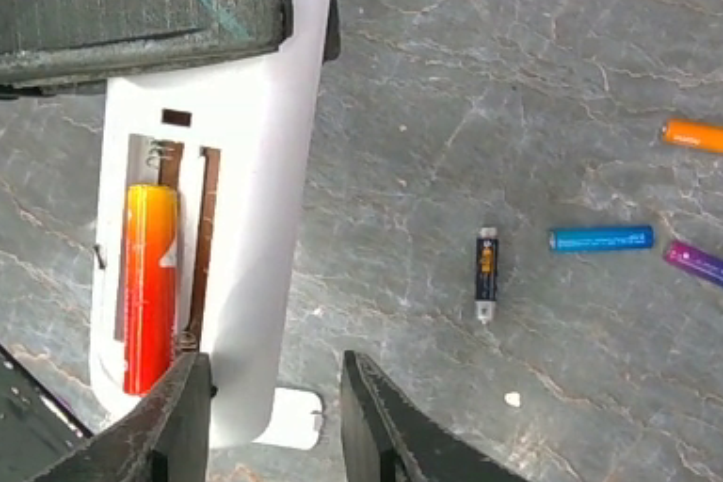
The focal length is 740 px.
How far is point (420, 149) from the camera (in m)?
0.349
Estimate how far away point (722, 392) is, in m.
0.313
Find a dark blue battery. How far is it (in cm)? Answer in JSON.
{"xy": [569, 238], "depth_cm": 32.3}
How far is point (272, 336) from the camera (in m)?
0.157
